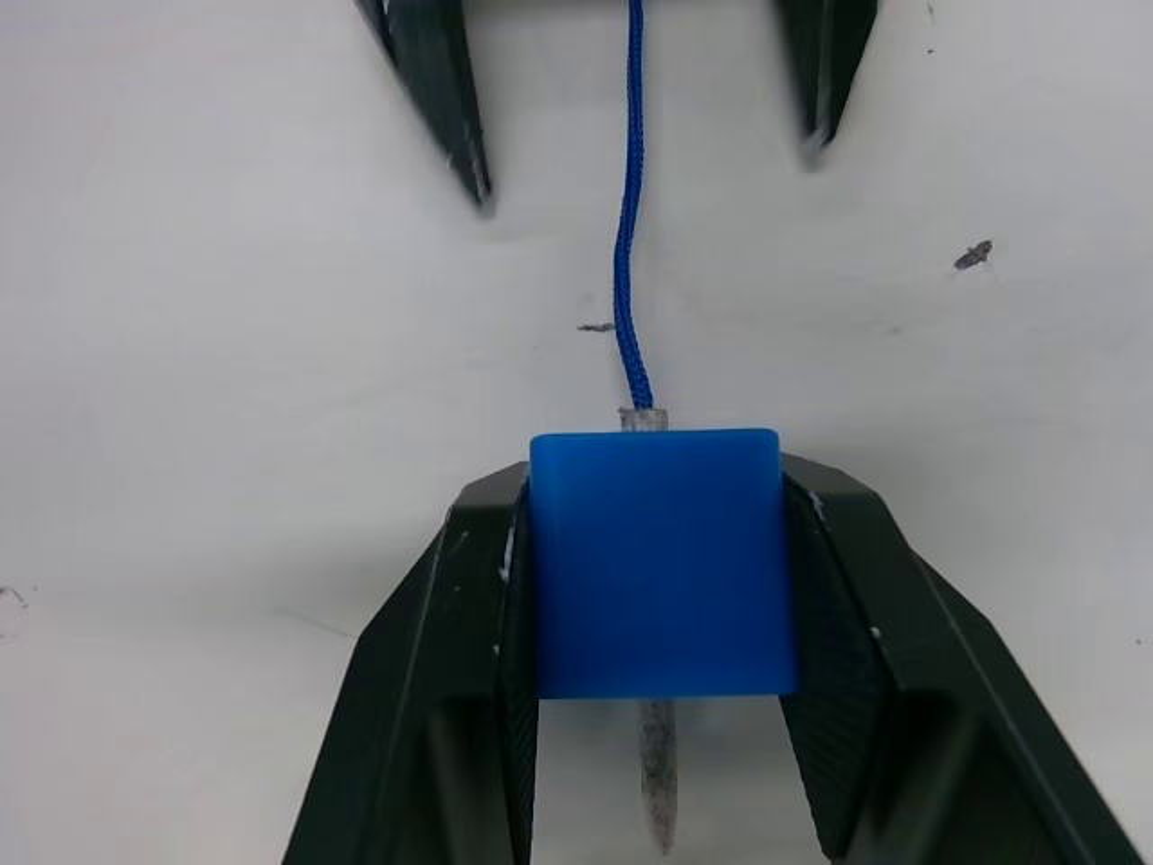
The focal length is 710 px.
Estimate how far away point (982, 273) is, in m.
0.113
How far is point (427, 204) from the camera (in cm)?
11.4
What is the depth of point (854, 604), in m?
0.063
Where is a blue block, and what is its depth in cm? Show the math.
Pixel: (660, 563)
Opposite edges: (659, 430), (667, 695)
Span in pixels = sqrt((667 - 659)**2 + (695 - 430)**2) = 265 px
Real span ~ 2.9 cm
Depth = focal length * real span / span in pixels = 710 * 2.9 / 265 = 7.8 cm
